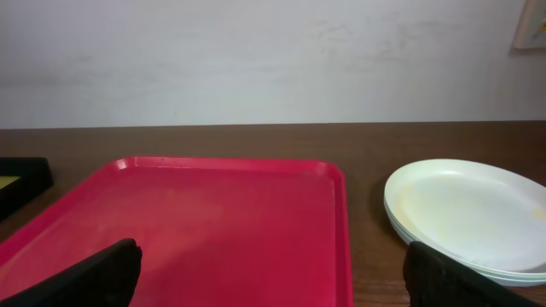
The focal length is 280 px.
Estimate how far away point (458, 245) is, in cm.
29.4
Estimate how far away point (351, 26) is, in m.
0.52
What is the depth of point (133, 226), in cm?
36.6
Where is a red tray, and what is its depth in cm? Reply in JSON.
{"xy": [213, 230], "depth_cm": 34.8}
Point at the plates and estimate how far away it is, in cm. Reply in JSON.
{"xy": [469, 212], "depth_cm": 33.2}
